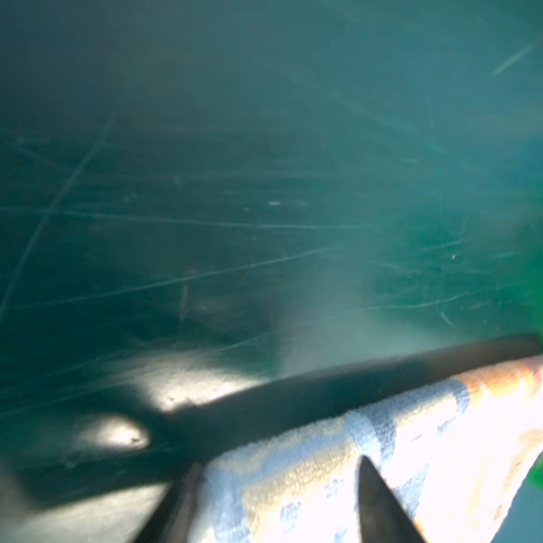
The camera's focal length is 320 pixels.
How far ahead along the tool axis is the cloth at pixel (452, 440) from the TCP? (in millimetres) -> 37 millimetres ahead.
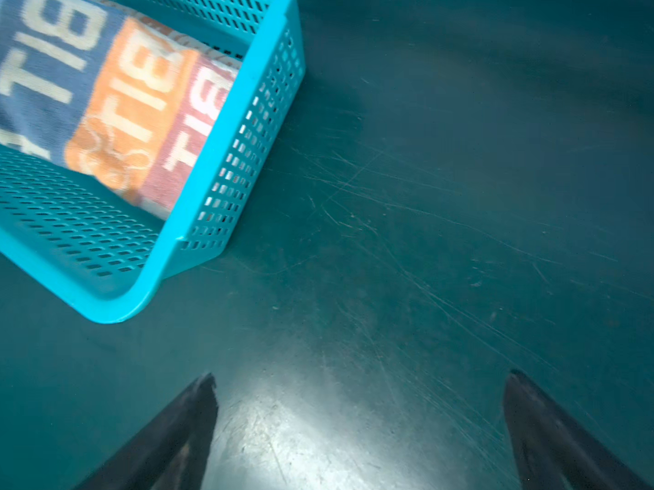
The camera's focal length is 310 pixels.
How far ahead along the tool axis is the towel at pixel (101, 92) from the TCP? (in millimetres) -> 212 millimetres ahead.
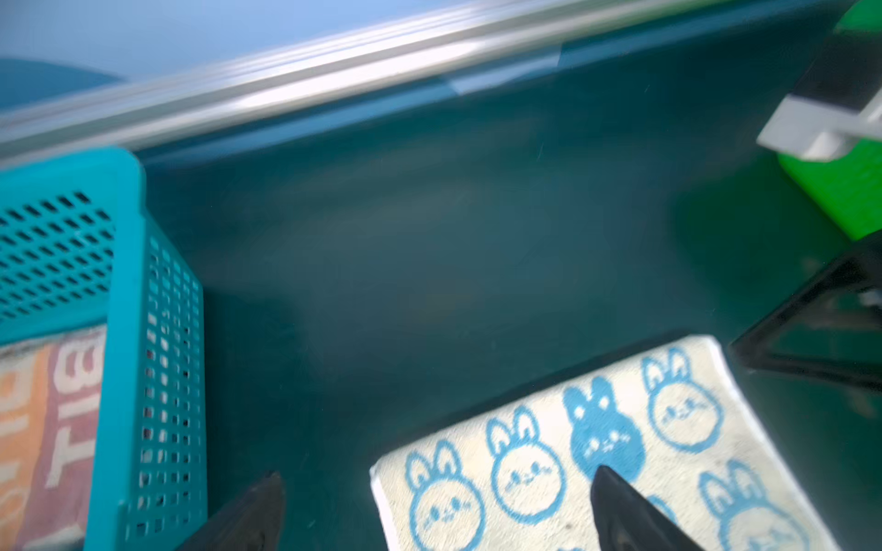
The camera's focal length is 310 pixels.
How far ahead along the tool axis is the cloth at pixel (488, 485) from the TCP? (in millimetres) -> 65 millimetres ahead.
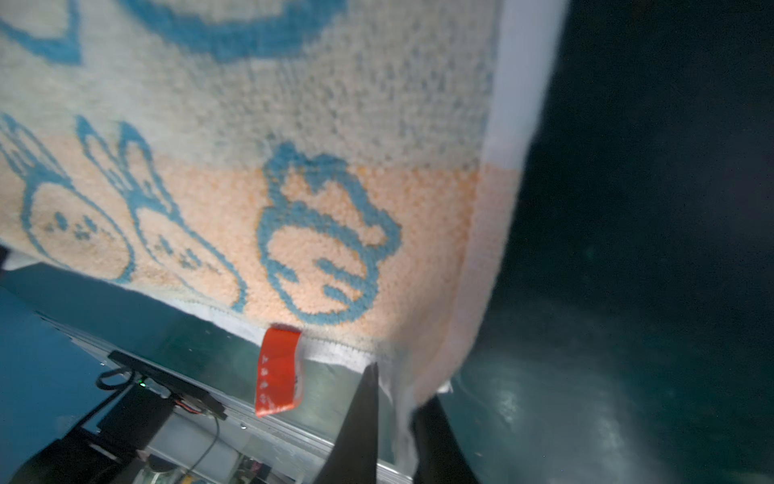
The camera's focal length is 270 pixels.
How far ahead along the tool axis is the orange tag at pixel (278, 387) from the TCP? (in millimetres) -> 6 millimetres ahead.
